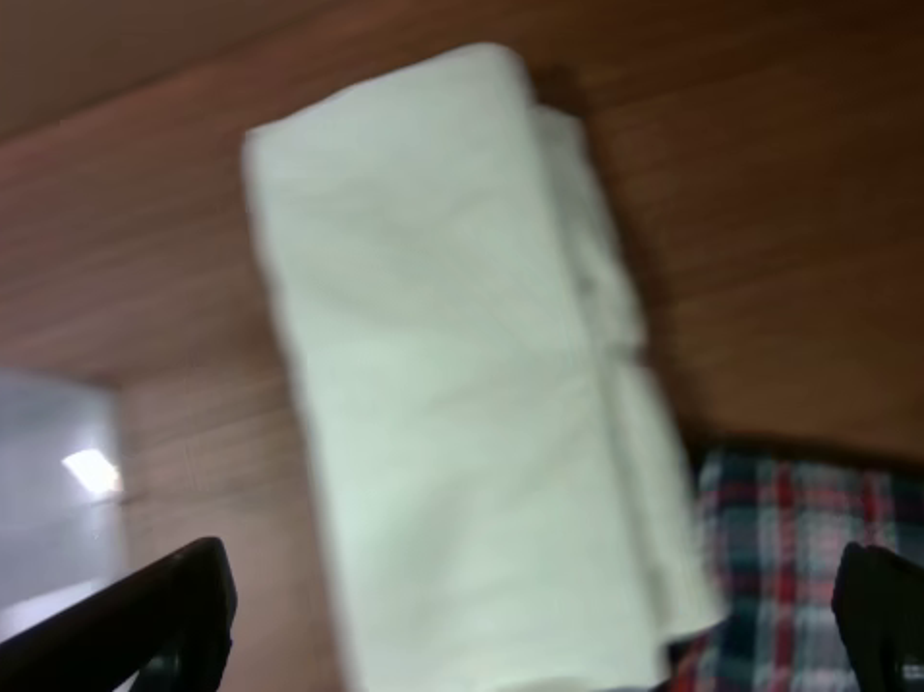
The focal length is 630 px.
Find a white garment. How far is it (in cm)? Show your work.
Position in the image: (519, 578)
Edge pixels: (305, 430), (640, 345)
Size in the image = sqrt((640 - 305)^2 + (430 - 345)^2) = 346 px
True size: about 17.3 cm
Distance = focal length * true size / size in the image = 630 * 17.3 / 346 = 31.5 cm
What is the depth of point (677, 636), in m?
0.279
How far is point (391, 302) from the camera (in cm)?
31.4
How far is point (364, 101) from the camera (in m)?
0.329
